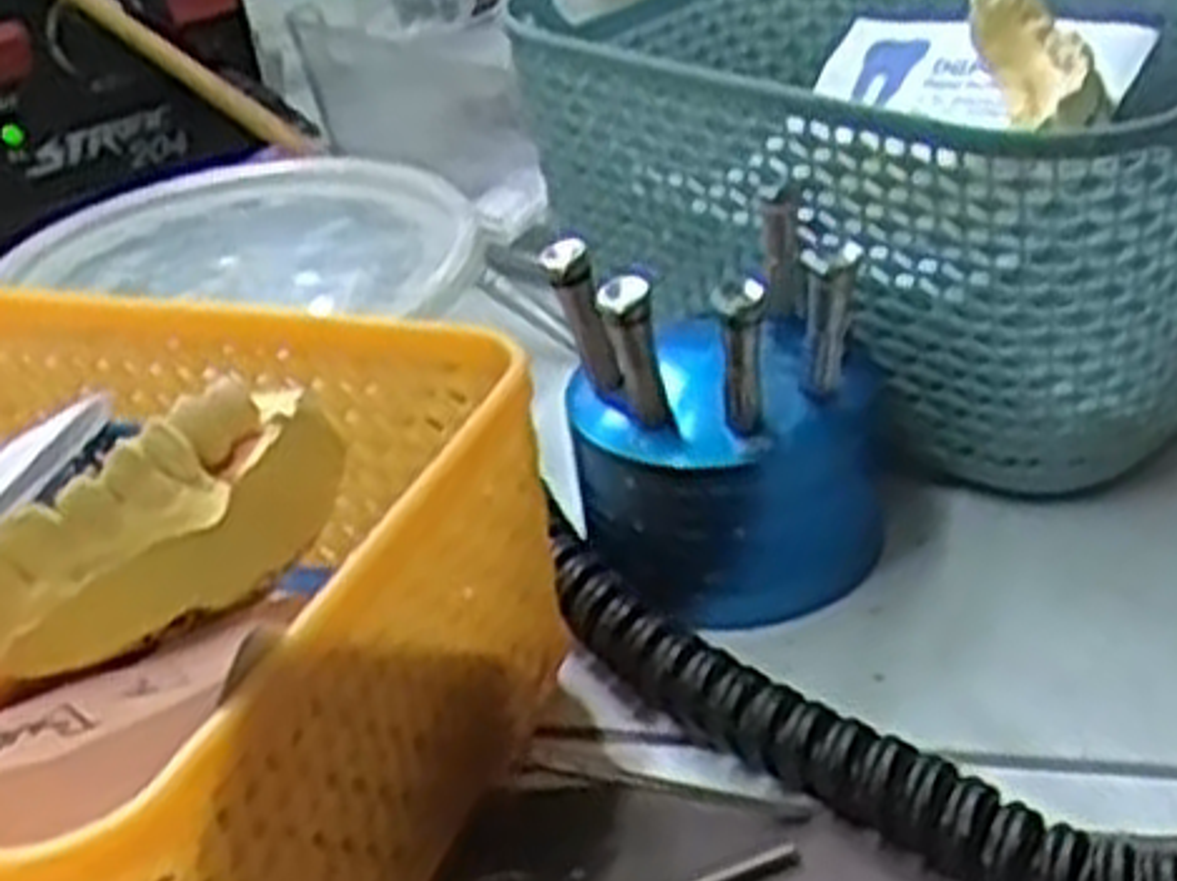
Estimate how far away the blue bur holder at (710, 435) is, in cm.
33.7
